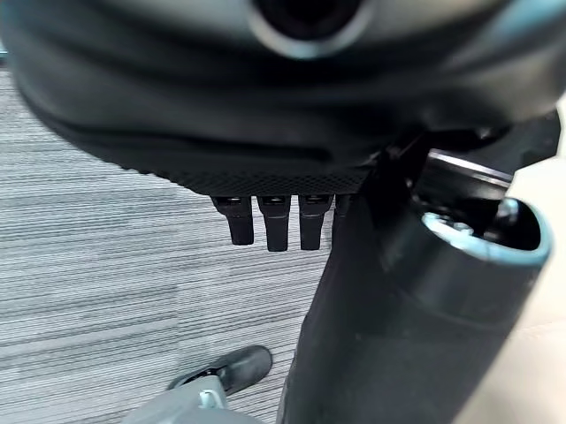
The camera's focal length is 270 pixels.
Q1. What distance is there between pixel (x=154, y=89) and pixel (x=490, y=299)? Report lengths in inches. Round it.
A1. Roughly 3 in.

Q2. How far does pixel (x=101, y=367) lie from the point of view of this shot? Report lengths in inches. Round it.
A2. Roughly 19 in.

Q3. Please report the distance between the lens and pixel (x=77, y=374). Report lengths in inches. Round it.
A3. Roughly 19 in.

Q4. Which one's further back, pixel (x=41, y=221) or pixel (x=154, y=89)?
A4. Pixel (x=41, y=221).

